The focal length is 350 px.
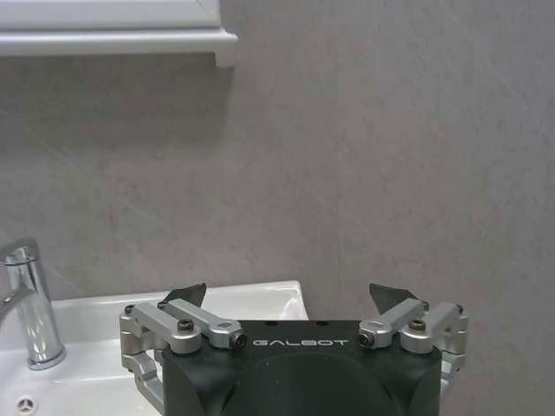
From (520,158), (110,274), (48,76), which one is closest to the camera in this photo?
(48,76)

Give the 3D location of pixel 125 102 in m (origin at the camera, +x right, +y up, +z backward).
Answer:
(-0.236, 0.164, -0.535)

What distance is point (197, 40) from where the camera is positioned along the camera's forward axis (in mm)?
432

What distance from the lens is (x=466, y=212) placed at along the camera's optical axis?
64.7 centimetres

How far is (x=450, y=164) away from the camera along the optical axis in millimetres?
627

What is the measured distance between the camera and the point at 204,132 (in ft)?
1.834

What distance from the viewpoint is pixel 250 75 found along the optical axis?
55.5cm

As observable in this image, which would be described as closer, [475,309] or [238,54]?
[238,54]

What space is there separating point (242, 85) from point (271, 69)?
0.054 metres

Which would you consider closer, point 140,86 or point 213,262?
point 140,86

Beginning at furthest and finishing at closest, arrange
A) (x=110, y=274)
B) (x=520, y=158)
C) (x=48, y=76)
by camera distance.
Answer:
(x=520, y=158) → (x=110, y=274) → (x=48, y=76)

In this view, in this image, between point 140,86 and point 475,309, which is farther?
point 475,309

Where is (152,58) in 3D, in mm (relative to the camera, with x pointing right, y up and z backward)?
(-193, 230, -529)

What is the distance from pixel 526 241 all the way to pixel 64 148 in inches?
33.11

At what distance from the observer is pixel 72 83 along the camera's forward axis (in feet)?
1.704

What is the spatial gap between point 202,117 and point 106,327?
37.9 centimetres

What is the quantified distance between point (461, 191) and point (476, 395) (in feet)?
1.430

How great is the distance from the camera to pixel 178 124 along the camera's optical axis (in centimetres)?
55.2

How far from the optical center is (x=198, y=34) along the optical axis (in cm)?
43.0

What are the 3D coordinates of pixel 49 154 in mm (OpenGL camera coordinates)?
(-357, 84, -532)

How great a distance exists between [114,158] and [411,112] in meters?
0.501

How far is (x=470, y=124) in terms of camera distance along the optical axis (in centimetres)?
61.9

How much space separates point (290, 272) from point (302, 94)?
12.11 inches
